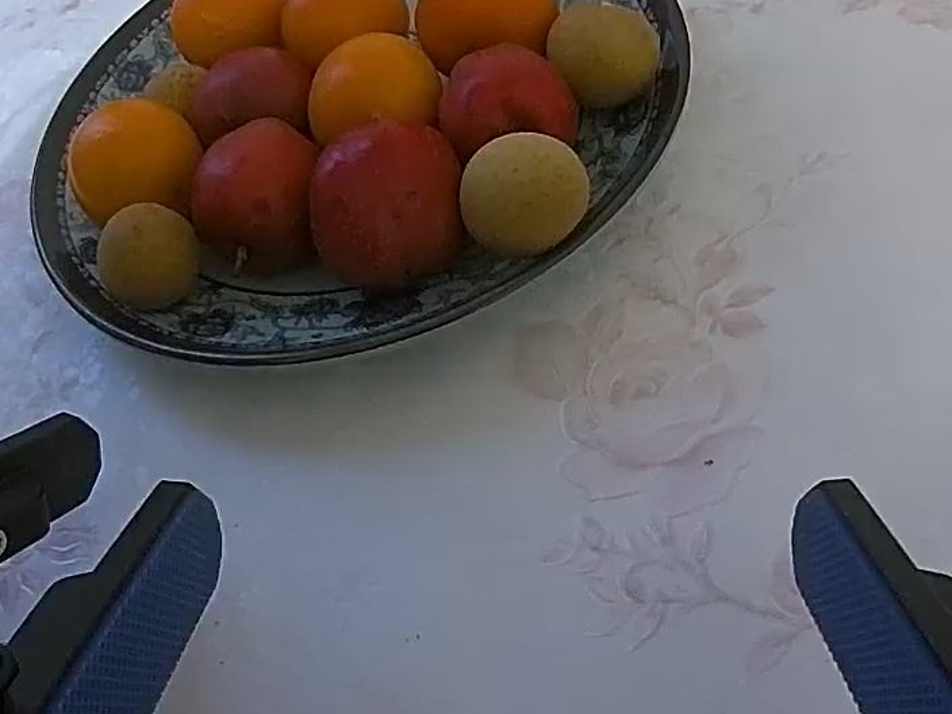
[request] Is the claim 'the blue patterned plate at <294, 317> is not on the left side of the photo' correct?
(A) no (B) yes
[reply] A
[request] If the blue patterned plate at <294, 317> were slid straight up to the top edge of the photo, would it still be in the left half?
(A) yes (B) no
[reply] A
